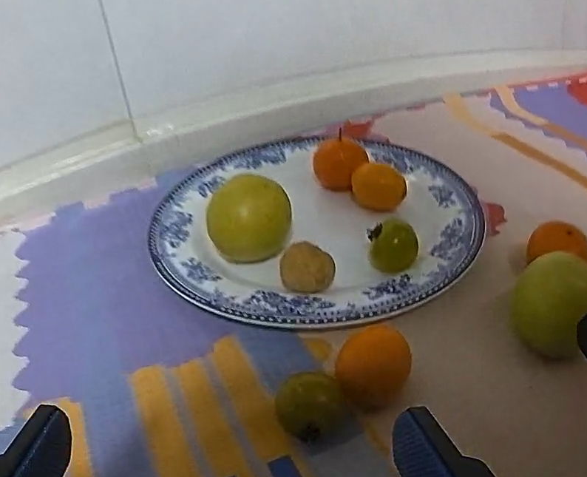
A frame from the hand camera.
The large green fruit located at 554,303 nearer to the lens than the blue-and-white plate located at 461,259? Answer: yes
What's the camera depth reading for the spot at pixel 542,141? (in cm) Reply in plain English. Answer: Estimated at 40.2 cm.
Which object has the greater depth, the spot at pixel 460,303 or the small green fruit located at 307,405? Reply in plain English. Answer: The spot at pixel 460,303 is farther.
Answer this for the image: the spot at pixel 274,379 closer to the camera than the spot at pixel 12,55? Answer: yes
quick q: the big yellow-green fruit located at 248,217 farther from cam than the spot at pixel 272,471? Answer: yes
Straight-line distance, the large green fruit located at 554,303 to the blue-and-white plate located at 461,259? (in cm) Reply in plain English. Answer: My estimate is 7.0 cm.
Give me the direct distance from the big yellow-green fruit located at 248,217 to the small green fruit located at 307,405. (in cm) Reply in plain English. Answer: 11.8 cm or so.
